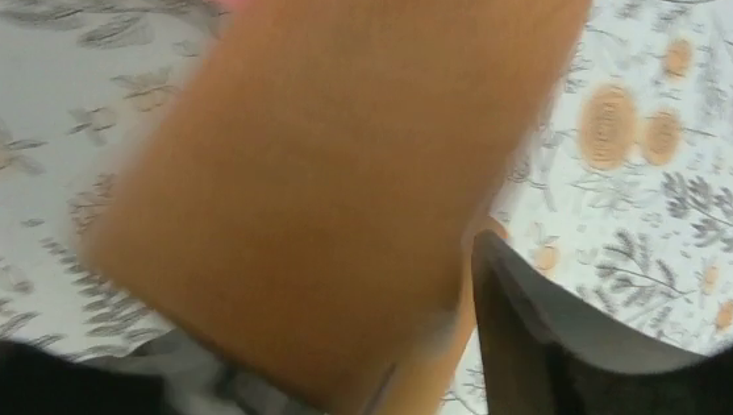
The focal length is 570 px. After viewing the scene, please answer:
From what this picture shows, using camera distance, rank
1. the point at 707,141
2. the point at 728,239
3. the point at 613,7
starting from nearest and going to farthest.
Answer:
1. the point at 613,7
2. the point at 707,141
3. the point at 728,239

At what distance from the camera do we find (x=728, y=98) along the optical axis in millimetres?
288

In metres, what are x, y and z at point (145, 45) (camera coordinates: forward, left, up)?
(0.160, 0.061, 0.045)

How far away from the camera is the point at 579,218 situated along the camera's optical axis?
25.7 cm

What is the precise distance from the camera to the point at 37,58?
14.9 cm

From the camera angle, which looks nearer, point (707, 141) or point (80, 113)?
point (80, 113)

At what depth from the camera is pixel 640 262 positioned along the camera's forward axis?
0.286 metres

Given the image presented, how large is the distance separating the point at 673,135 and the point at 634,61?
50mm

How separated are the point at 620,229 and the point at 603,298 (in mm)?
36

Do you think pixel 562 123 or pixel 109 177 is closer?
pixel 109 177

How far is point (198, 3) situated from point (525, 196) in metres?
0.148

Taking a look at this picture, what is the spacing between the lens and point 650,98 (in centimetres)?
26.0

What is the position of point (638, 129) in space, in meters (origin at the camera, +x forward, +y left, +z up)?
(0.261, -0.130, 0.037)

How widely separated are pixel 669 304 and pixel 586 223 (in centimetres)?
9.4

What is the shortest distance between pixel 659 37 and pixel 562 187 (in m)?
0.087

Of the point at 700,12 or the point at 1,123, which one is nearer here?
the point at 1,123

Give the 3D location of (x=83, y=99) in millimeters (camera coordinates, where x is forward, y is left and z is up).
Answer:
(156, 76, 29)

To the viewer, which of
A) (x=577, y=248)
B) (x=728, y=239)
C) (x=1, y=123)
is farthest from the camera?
(x=728, y=239)

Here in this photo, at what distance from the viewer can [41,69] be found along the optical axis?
0.150 metres

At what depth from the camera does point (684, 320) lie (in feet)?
1.046

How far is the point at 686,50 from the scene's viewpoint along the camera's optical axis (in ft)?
0.865

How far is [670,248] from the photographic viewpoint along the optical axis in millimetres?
295

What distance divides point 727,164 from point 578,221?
118mm
